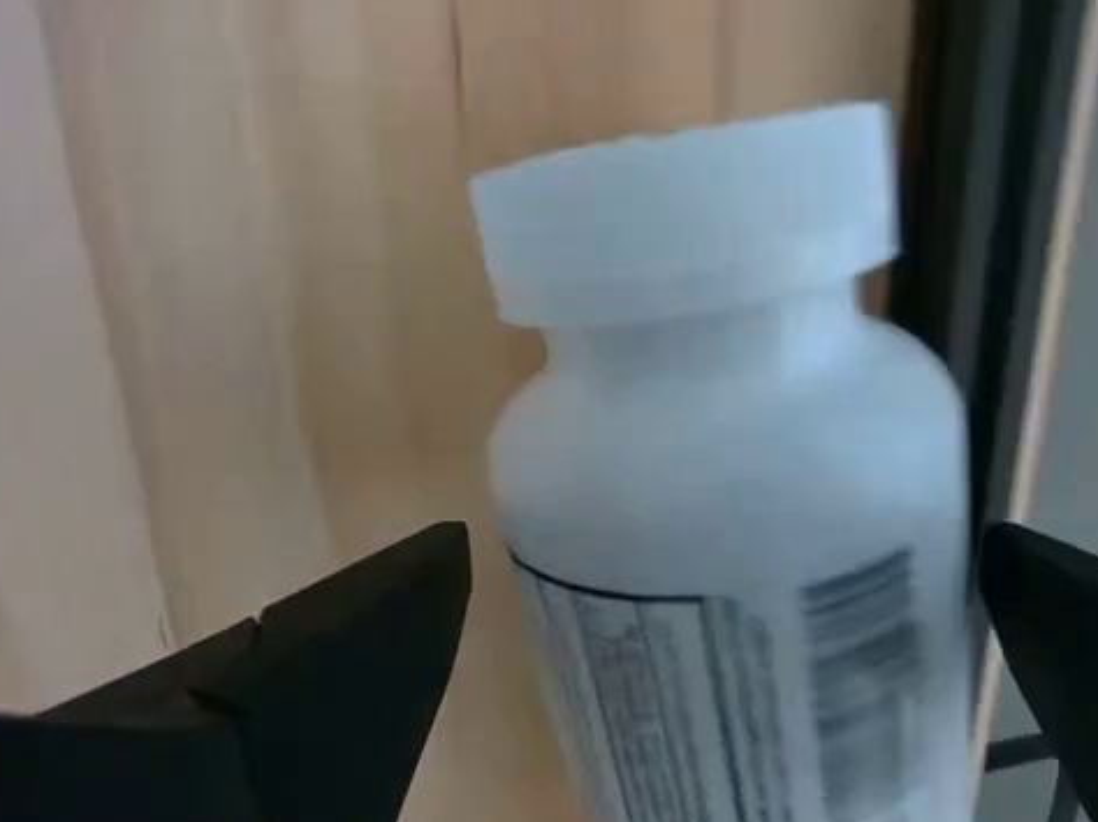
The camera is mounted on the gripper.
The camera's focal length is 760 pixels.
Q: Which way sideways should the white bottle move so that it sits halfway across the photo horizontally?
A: left
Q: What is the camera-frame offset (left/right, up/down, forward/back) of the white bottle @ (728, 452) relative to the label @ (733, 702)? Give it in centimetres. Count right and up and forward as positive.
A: (-0.1, 3.1, -0.7)
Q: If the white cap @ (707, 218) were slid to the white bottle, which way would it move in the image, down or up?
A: down
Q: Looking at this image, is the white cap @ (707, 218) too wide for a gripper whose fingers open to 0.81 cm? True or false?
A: true
